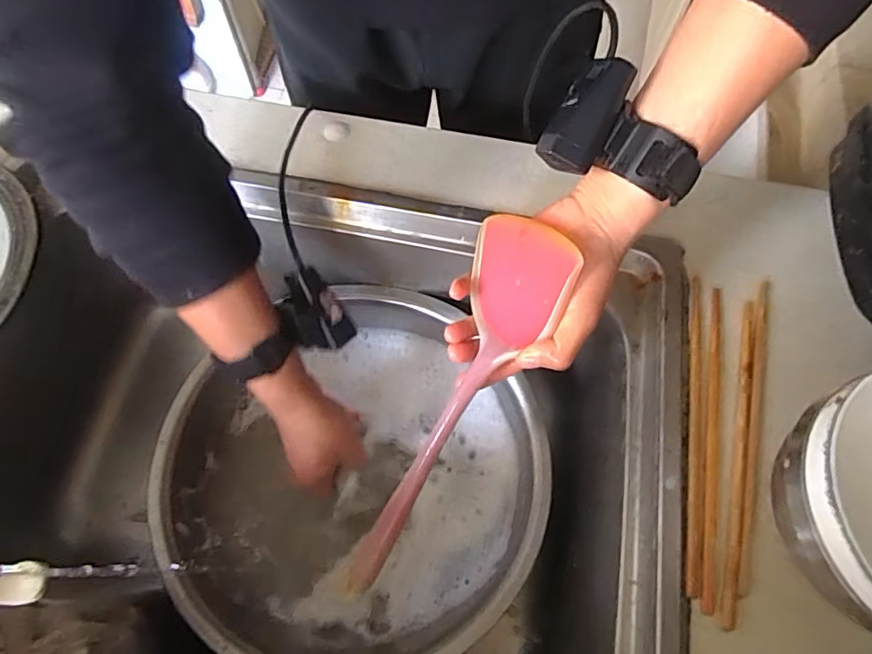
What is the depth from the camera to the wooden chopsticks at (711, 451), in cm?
38.5
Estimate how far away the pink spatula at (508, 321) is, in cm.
39.3
